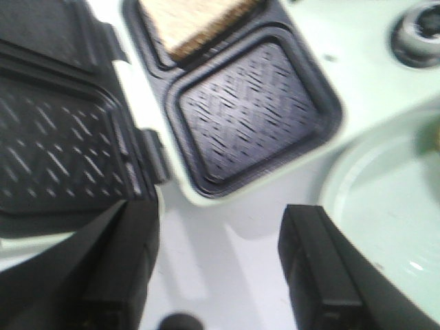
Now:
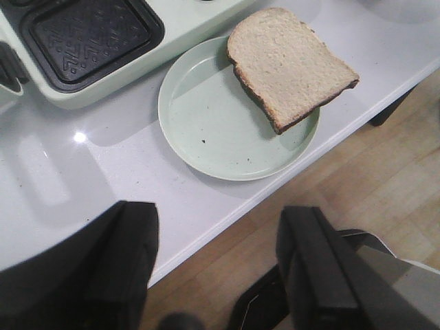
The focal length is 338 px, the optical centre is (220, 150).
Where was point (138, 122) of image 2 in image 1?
hidden
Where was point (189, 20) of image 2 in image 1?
[386, 101]
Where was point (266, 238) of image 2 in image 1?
hidden
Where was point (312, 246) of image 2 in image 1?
on the gripper
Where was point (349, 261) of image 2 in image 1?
on the gripper
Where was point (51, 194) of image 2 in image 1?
[190, 286]
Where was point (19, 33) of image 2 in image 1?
[164, 107]
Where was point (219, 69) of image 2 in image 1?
[419, 156]
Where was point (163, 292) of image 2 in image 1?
hidden
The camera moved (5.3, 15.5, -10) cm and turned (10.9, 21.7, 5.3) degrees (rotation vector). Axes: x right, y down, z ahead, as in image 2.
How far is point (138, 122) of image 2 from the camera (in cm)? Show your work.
In image 1: hidden, so can't triangulate
Depth by eye ≈ 40.3 cm
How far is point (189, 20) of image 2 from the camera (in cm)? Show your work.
In image 1: (386, 101)
Lens distortion: small
With the camera's turn undone = (386, 101) rotated by (-10.9, -21.7, -5.3) degrees = (244, 160)
Disparity in y = 160 - 20 = 140 px
Pixels from centre = 160 - 150 = 10 px
Depth = (focal length * move down - pixels from centre * move ahead) / disparity = (338 * 15.5 - 10 * (-10)) / 140 = (5239 - (-100)) / 140 = 5339 / 140 = 38.1 cm
